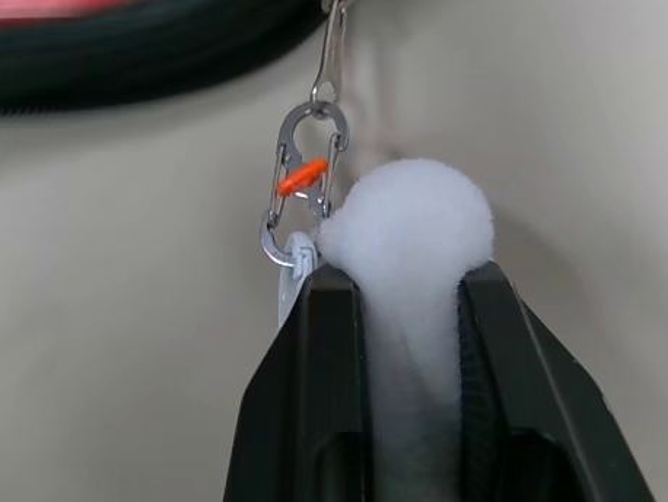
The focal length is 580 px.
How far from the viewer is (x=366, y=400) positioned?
0.066 m

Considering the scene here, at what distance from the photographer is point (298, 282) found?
0.313 feet

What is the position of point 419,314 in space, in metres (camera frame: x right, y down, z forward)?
(0.011, 0.008, 0.076)

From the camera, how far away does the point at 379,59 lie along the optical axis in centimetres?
13.3

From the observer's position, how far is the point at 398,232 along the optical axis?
0.078 m

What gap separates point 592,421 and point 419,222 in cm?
3.2

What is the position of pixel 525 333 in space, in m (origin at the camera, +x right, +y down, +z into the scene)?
(0.023, 0.010, 0.069)

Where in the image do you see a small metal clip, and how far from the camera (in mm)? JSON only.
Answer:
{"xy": [298, 171], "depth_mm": 118}

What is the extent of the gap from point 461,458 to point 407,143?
0.078m

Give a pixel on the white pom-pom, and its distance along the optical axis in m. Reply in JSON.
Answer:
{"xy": [410, 231], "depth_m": 0.078}

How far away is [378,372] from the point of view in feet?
0.246

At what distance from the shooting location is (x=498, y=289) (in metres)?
0.076

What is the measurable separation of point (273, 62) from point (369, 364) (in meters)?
0.078

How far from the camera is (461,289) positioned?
7.7 cm

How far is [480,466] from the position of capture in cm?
6.6
